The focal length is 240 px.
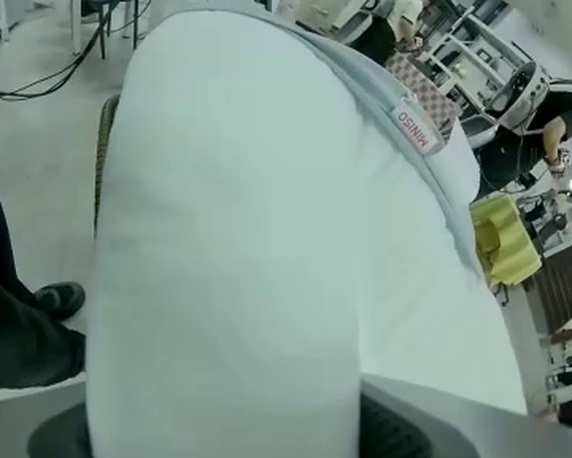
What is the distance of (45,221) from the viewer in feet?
2.087

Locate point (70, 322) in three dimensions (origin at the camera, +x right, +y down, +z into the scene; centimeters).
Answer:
(-69.7, 29.4, 55.2)

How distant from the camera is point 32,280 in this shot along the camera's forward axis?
0.534 m

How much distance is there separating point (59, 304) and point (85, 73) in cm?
143.0

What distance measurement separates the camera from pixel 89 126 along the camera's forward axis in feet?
2.985

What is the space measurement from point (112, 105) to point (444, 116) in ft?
9.427

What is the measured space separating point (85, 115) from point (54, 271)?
2.784 feet

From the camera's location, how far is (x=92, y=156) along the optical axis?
85.2cm

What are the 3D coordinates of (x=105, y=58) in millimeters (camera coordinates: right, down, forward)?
(-1160, -1223, 1187)

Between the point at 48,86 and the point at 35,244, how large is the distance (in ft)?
3.462

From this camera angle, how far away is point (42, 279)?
1.820 ft

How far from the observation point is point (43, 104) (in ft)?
2.724

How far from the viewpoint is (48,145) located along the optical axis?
0.762 m

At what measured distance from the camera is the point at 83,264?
65.4 cm

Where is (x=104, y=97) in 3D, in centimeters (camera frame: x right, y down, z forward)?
(-97.3, -77.2, 103.1)

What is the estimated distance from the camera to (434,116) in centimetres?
221.1
